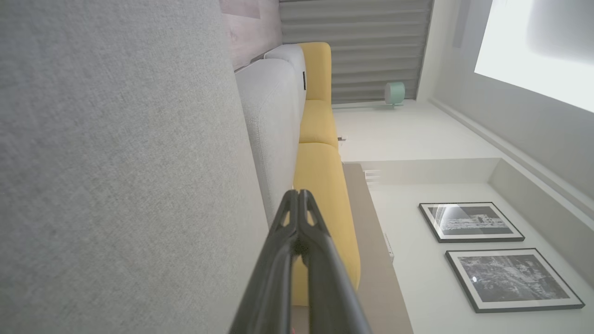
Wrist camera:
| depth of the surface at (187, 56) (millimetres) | 217 |
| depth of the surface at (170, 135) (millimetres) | 186 |
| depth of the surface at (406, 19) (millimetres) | 3055 |
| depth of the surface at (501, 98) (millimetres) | 2241 |
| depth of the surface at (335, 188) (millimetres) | 1291 |
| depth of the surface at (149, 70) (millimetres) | 165 |
